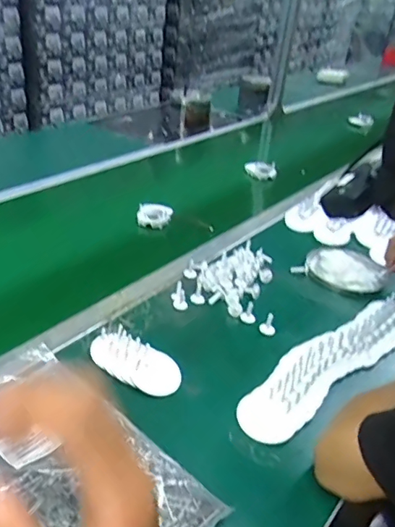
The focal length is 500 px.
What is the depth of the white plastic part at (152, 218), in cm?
99.3
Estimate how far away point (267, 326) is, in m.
0.69
